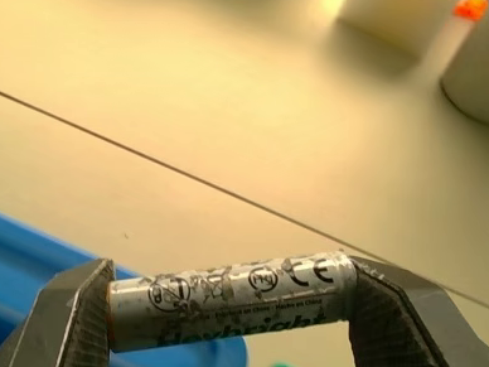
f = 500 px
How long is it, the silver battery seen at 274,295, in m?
0.045 m.
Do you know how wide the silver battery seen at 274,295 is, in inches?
0.5 in.
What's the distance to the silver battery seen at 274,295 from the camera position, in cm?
9.3 cm.
